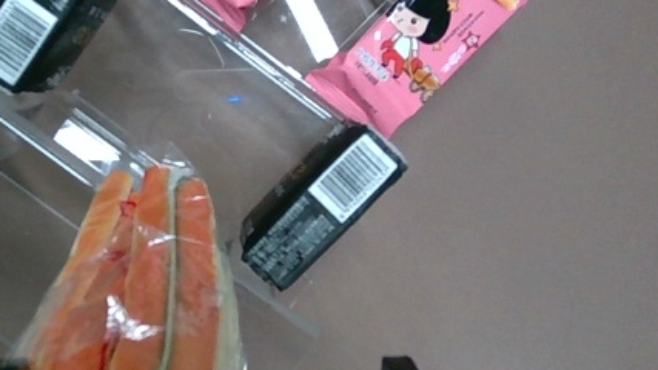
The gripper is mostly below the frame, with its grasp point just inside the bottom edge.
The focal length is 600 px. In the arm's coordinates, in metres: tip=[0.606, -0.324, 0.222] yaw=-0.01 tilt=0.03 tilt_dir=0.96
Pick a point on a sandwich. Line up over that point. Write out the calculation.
Sandwich: at (144, 346)
Going straight down, the gripper lands at: (212, 363)
Offset right in the image ≈ -0.018 m
Offset up in the image ≈ 0.007 m
Image right, in the arm's axes = (cos(yaw), sin(yaw)) = (cos(-0.01), sin(-0.01)) = (1.000, -0.010)
Image up, in the arm's axes = (-sin(yaw), cos(yaw)) = (0.010, 1.000)
Move = offset right × image right + offset up × image up = -0.018 × (1.000, -0.010) + 0.007 × (0.010, 1.000) = (-0.018, 0.007) m
Target = tip + move = (0.606, -0.324) + (-0.018, 0.007) = (0.588, -0.317) m
Length of the move = √((-0.018)² + 0.007²) = 0.019 m
Lined up before the move (within 0.02 m)? 0.019 < 0.02, so yes
